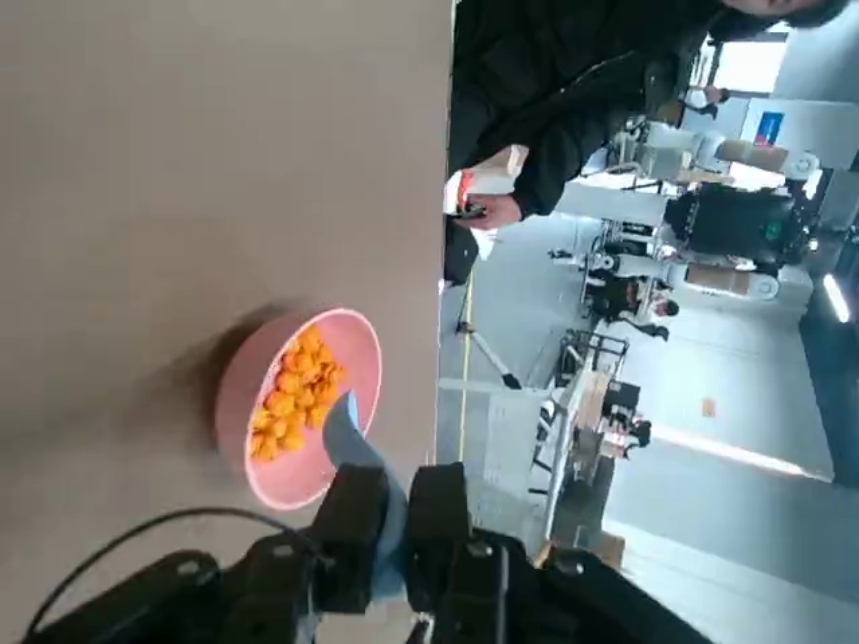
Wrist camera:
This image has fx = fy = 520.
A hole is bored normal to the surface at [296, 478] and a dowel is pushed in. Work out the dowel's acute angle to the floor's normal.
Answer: 73°.
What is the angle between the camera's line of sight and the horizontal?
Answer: 23°.
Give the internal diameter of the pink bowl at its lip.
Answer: 0.13 meters.
